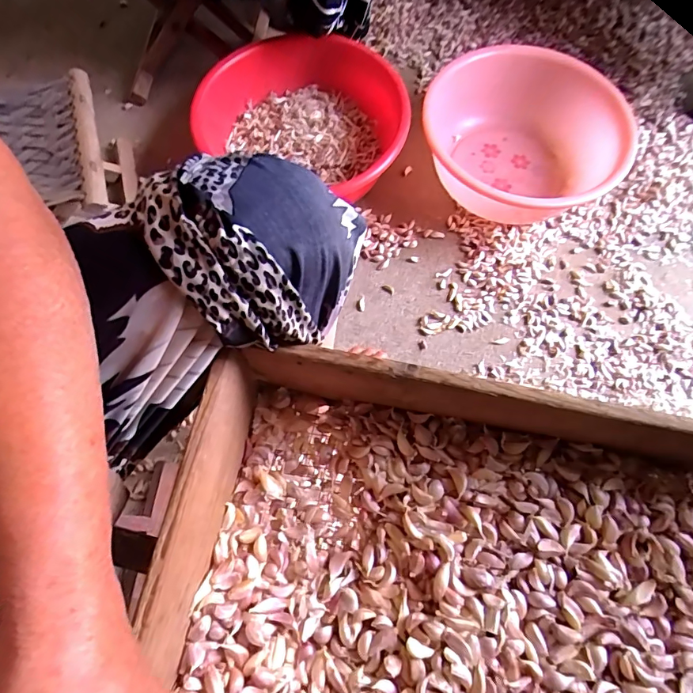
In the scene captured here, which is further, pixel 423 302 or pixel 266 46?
pixel 266 46

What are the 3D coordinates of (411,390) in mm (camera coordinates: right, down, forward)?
(48, 32, 333)

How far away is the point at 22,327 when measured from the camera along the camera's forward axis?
223mm

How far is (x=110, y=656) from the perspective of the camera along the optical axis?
19.7 cm

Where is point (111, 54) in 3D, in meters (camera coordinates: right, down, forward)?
(-0.520, -0.644, 1.000)

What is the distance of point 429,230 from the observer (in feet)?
2.816

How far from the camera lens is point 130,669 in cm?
20.3

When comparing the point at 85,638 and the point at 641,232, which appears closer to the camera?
the point at 85,638

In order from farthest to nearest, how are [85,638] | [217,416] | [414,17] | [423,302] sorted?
[414,17] > [423,302] > [217,416] > [85,638]

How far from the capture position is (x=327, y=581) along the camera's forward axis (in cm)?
35.8

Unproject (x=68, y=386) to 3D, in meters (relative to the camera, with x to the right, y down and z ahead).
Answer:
(-0.141, 0.020, 0.230)

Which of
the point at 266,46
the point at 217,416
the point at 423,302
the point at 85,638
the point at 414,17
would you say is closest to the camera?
the point at 85,638

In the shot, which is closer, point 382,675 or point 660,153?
point 382,675

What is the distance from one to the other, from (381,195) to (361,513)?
0.730 meters

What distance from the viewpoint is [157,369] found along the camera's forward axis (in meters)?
0.286

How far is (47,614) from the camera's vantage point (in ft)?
0.628

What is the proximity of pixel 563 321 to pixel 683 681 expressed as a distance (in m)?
0.564

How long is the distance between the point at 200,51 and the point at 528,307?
2.737 feet

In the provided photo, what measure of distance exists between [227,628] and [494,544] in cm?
21.1

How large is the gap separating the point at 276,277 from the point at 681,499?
37.1 centimetres

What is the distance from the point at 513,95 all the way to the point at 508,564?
80.3 centimetres

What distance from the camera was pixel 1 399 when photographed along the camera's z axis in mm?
213

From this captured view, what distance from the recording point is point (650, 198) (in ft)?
2.813
